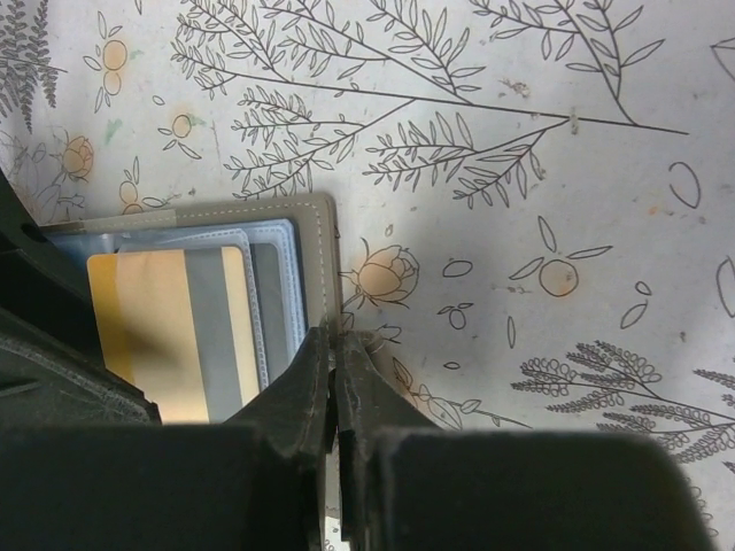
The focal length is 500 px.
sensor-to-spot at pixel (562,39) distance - 0.12m
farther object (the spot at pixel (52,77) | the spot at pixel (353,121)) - The spot at pixel (52,77)
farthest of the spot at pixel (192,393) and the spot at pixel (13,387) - The spot at pixel (192,393)
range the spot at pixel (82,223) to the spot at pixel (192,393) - 0.09m
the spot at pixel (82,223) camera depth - 0.19m
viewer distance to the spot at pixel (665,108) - 0.11m
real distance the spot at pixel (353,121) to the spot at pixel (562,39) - 0.06m
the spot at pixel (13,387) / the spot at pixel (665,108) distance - 0.18m
